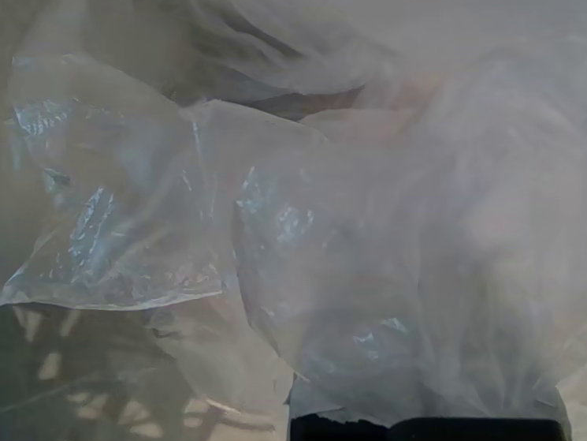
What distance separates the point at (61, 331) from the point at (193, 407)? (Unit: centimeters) 13.4
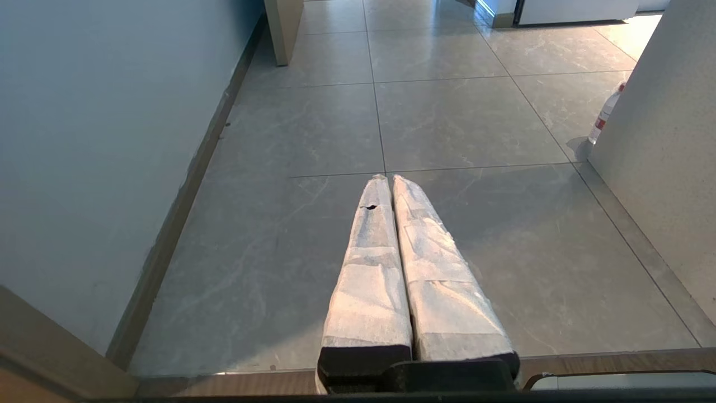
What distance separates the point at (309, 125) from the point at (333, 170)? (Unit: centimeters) 29.4
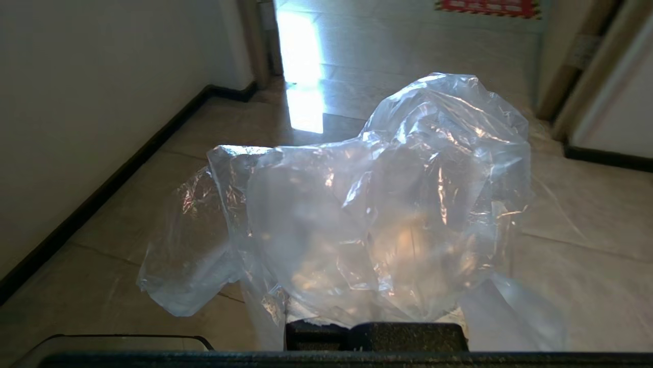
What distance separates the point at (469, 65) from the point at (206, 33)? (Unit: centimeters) 115.5
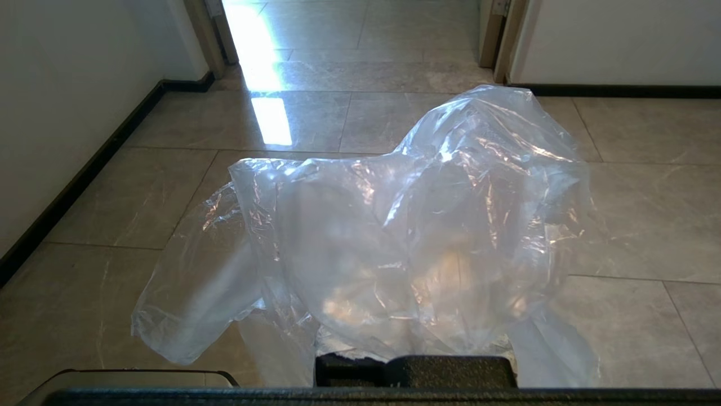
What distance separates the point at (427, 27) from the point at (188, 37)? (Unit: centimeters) 111.7
